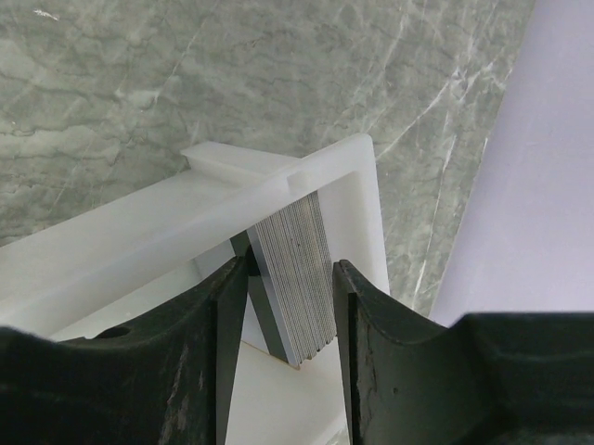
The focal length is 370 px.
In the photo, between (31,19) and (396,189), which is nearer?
(31,19)

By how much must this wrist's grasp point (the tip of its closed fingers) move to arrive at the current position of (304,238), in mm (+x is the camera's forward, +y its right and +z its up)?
(-4, 3, 9)

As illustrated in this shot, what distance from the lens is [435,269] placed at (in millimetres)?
342

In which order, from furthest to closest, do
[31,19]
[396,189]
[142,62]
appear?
[396,189] → [142,62] → [31,19]

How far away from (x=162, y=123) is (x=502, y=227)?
0.348 meters

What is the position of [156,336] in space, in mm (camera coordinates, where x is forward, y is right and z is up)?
(70, -28, -22)

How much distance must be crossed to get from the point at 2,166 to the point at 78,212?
0.029 meters

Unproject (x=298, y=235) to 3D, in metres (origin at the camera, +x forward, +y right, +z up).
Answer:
(0.143, -0.002, -0.006)

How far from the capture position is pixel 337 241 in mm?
150

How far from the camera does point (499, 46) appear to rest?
31.5 cm

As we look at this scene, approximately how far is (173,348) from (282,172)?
0.187ft

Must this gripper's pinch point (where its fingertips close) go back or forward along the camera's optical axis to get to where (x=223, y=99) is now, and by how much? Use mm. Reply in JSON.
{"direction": "forward", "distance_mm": 22}

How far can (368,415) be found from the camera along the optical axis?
0.224ft

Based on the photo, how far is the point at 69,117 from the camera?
0.443 feet

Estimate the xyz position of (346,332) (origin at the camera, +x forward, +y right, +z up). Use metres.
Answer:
(0.094, 0.011, -0.029)

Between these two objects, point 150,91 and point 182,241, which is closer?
point 182,241

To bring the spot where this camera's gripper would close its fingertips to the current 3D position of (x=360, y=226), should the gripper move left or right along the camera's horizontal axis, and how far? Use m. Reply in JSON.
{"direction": "right", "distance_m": 0.024}

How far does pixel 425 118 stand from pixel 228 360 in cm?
23.2

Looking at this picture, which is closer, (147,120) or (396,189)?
(147,120)

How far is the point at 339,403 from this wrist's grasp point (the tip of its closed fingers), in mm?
77

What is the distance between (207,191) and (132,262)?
0.050 metres

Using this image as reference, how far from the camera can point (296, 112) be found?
199mm

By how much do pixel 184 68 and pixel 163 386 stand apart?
13.7 centimetres

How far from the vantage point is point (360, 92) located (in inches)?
8.85

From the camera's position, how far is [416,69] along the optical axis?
252 mm

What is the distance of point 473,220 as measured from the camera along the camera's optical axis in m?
0.389

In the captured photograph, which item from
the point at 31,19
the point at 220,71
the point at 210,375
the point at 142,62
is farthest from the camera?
the point at 220,71
